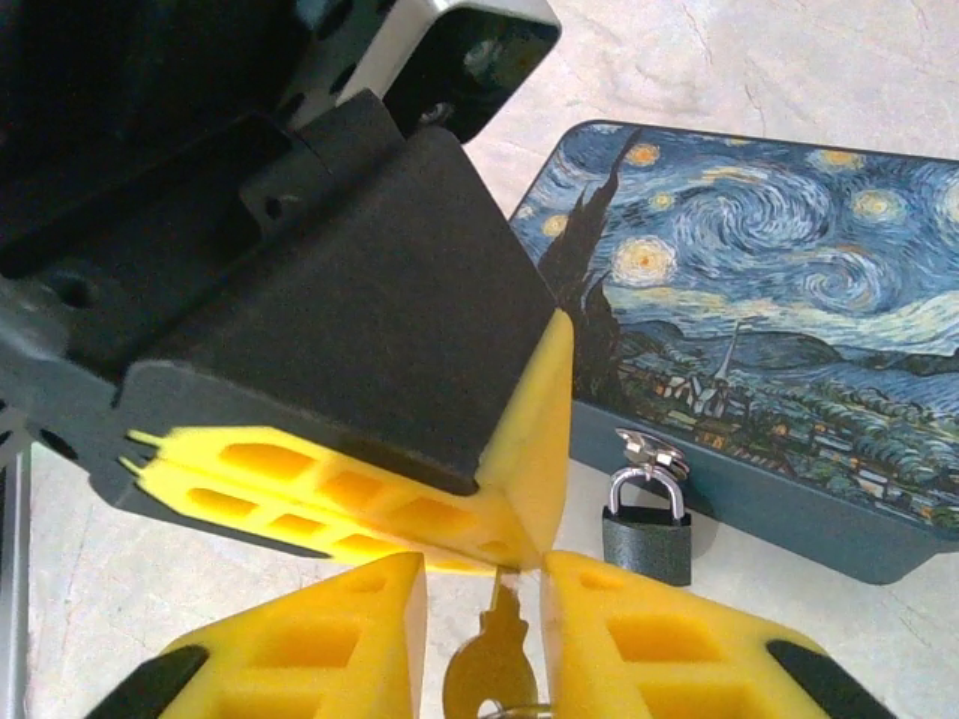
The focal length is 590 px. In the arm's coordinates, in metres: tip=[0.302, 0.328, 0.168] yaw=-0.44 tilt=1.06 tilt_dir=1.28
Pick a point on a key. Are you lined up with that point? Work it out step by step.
Key: at (487, 673)
Going straight down, the gripper lands at: (481, 583)
Gap right in the image ≈ -0.001 m
Gap up in the image ≈ -0.013 m
Image right, in the arm's axes = (cos(yaw), sin(yaw)) = (cos(-0.44), sin(-0.44)) = (0.905, -0.426)
Image up, in the arm's axes = (-sin(yaw), cos(yaw)) = (0.426, 0.905)
Move = gap right · image right + gap up · image up = -0.001 · (0.905, -0.426) + (-0.013) · (0.426, 0.905) = (-0.006, -0.011) m
Target = tip + move = (0.302, 0.328) + (-0.006, -0.011) = (0.296, 0.317) m
Length of the move = √((-0.006)² + (-0.011)²) = 0.013 m
Lined up (within 0.02 m)? 0.013 < 0.02, so yes
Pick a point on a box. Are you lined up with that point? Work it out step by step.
Box: at (779, 298)
Going straight down, the gripper lands at: (481, 583)
Gap right in the image ≈ 0.081 m
Gap up in the image ≈ 0.099 m
Image right, in the arm's axes = (cos(yaw), sin(yaw)) = (cos(-0.44), sin(-0.44)) = (0.905, -0.426)
Image up, in the arm's axes = (-sin(yaw), cos(yaw)) = (0.426, 0.905)
Move = gap right · image right + gap up · image up = 0.081 · (0.905, -0.426) + 0.099 · (0.426, 0.905) = (0.115, 0.055) m
Target = tip + move = (0.302, 0.328) + (0.115, 0.055) = (0.417, 0.383) m
Length of the move = √(0.115² + 0.055²) = 0.127 m
Lined up (within 0.02 m)? 0.127 ≥ 0.02, so no
